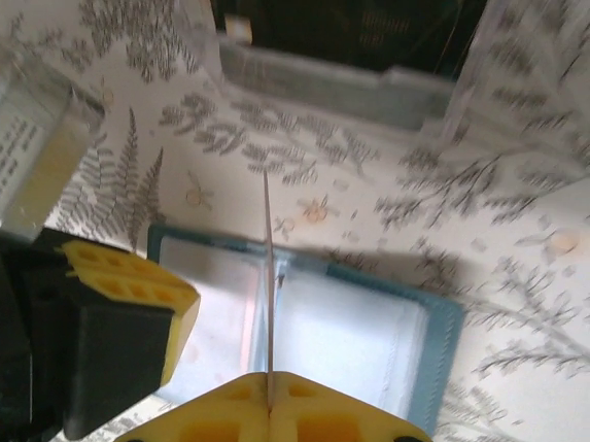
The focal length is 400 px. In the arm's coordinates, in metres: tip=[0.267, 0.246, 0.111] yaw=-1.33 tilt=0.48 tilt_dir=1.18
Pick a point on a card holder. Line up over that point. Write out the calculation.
Card holder: at (353, 332)
Where the gripper would land: (345, 287)
Error right in the image ≈ 0.003 m
Error up in the image ≈ -0.020 m
Image right, in the arm's axes = (cos(yaw), sin(yaw)) = (cos(-1.33), sin(-1.33)) = (0.238, -0.971)
Image up, in the arm's axes = (-sin(yaw), cos(yaw)) = (0.971, 0.238)
Move = error right · image right + error up · image up = 0.003 · (0.238, -0.971) + (-0.020) · (0.971, 0.238) = (-0.019, -0.008) m
New position = tip + move = (0.267, 0.246) + (-0.019, -0.008) = (0.248, 0.238) m
Distance to move = √((-0.019)² + (-0.008)²) = 0.021 m
Lined up before the move (within 0.02 m)? 0.021 ≥ 0.02, so no
